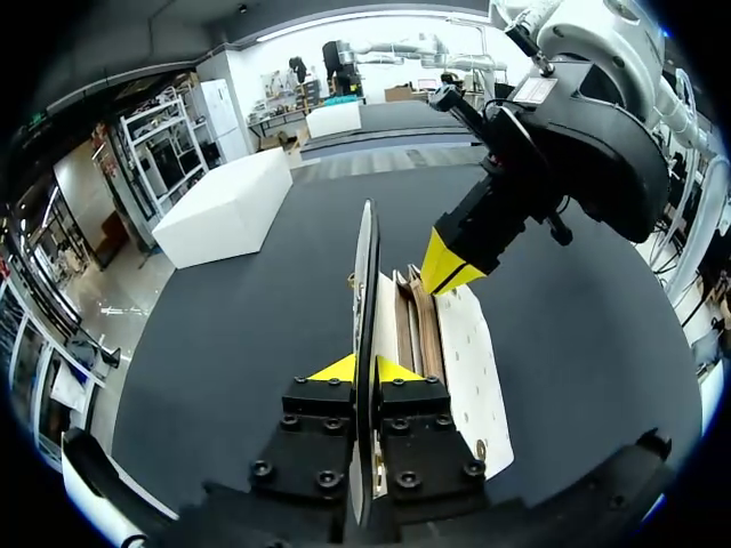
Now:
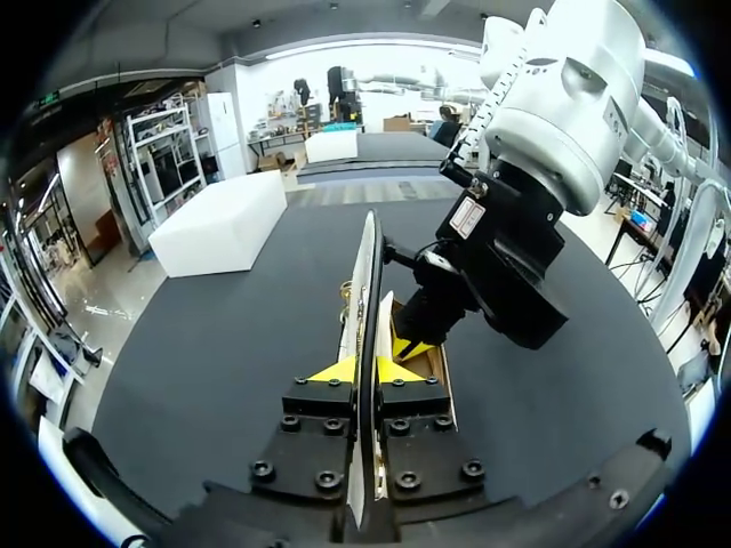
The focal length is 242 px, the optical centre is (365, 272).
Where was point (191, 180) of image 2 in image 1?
[193, 170]
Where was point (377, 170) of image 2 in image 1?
[383, 140]
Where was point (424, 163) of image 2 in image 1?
[430, 130]
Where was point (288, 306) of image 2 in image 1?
[300, 286]
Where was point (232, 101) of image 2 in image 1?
[227, 86]
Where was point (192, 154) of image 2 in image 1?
[192, 144]
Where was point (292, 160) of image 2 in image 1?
[295, 138]
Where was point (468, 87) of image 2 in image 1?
[470, 53]
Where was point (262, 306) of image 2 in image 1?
[273, 288]
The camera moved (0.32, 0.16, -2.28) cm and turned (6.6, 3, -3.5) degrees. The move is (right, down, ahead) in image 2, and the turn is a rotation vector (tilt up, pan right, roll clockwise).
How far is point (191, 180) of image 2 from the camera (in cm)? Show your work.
In image 1: (193, 170)
Lens distortion: too large to triangulate
Depth ≈ 286.4 cm
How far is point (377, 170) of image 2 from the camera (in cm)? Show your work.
In image 1: (383, 140)
Lens distortion: too large to triangulate
Depth ≈ 118.5 cm
